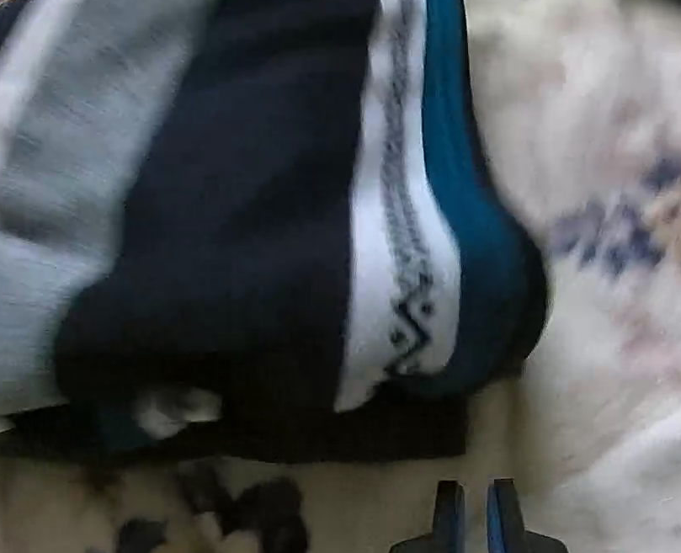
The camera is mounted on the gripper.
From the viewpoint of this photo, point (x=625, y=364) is 6.5 inches away.
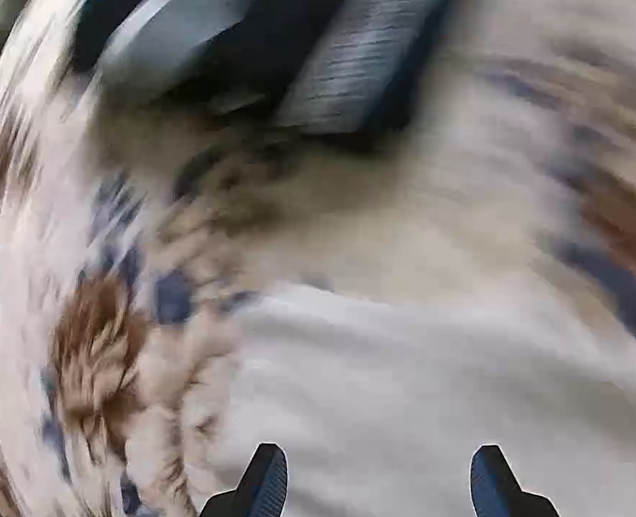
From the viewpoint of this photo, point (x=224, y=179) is 13.3 inches away.
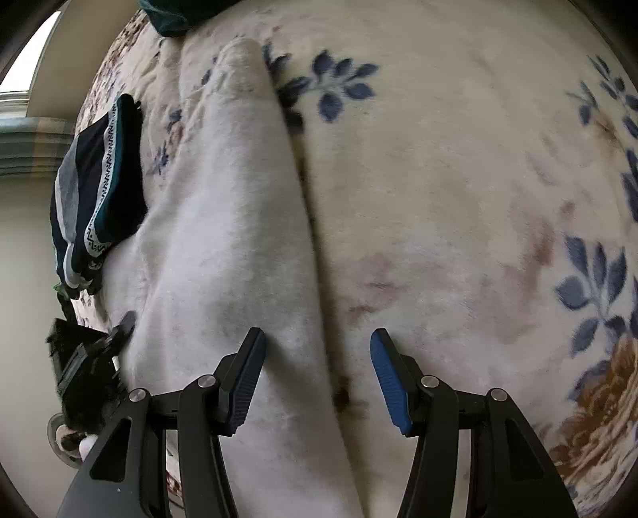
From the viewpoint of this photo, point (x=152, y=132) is 8.7 inches away.
